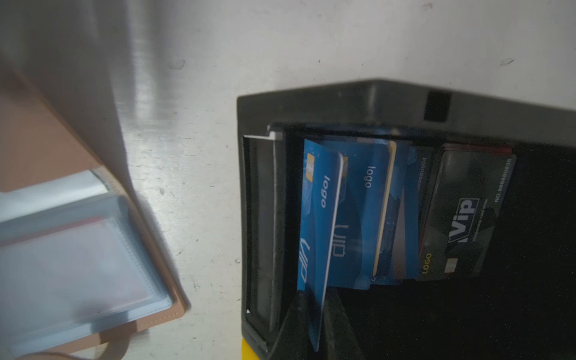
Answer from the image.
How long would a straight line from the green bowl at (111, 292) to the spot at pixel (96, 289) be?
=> Not in view
Can you tell how far the spot at pixel (353, 72) is from the camera?
=> 4.9 inches
Work out how far the blue credit card at (317, 217) is from the camera's viewpoint.
=> 3.1 inches
What distance is there between the spot at pixel (273, 105) and the spot at pixel (209, 204)?
=> 3.1 inches
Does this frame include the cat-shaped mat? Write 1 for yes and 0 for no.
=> 0
